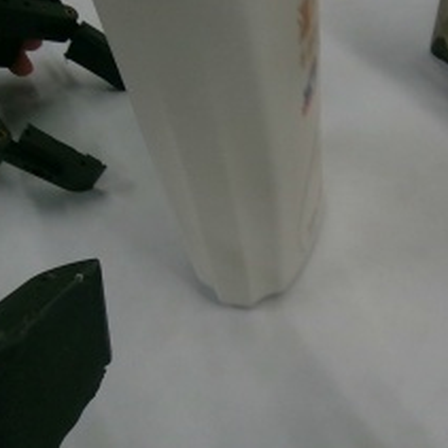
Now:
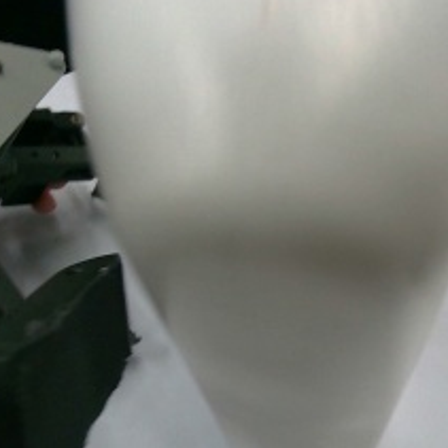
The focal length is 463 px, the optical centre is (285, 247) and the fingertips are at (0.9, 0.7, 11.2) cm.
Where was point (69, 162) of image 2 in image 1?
[40, 13]
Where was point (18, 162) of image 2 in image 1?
out of view
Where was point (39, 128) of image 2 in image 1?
out of view
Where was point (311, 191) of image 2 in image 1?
out of view
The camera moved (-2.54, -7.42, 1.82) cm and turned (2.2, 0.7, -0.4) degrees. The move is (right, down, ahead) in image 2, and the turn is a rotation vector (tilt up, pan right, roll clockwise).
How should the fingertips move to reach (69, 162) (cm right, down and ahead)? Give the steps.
Match in image 1: (40, 13)
Lens distortion: small
Without the rotation = (40, 13) rotated by (-2.2, -0.7, 0.4) degrees = (39, 32)
Parallax in y = 32 - 162 = -130 px
Pixels from centre = 32 - 247 = -215 px
Depth = (focal length * move down - pixels from centre * move ahead) / parallax = (463 * (-7.42) - (-215) * 1.82) / (-130) = (-3435.46 - (-391.3)) / (-130) = -3044.16 / (-130) = 23.4 cm
Right of the camera: about -11.1 cm
Down from the camera: about -4.4 cm
From the fingertips = (right, down, depth) - fingertips = (-11.1, -4.4, 23.4) - (0.9, 0.7, 11.2) = (-12.0, -5.1, 12.2) cm
Between the fingers? no
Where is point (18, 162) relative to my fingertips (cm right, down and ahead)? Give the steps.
Match in image 1: out of view, so can't triangulate
Depth by eye: about 21.0 cm
Right of the camera: about -12.3 cm
Down from the camera: about -3.9 cm
From the fingertips = (right, down, depth) - fingertips = (-12.3, -3.9, 21.0) - (0.9, 0.7, 11.2) = (-13.2, -4.6, 9.8) cm
Between the fingers? no
